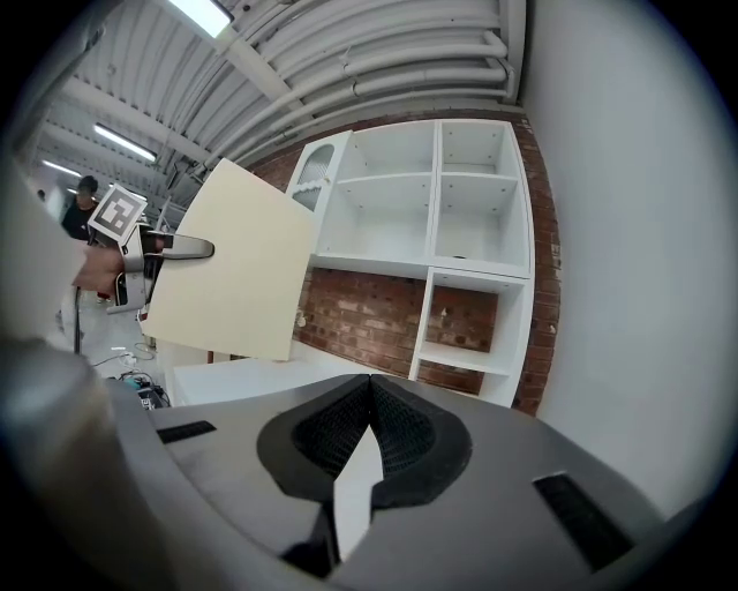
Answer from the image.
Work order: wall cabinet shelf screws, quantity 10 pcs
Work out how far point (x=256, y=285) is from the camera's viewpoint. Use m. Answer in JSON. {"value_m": 0.272}
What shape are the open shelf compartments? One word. Rectangular
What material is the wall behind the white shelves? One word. Brick
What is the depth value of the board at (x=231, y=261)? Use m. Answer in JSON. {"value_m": 0.240}
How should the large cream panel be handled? Grip it firmly by an edge and keep it clear of the cabinets while moving it.
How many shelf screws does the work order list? 10 pcs
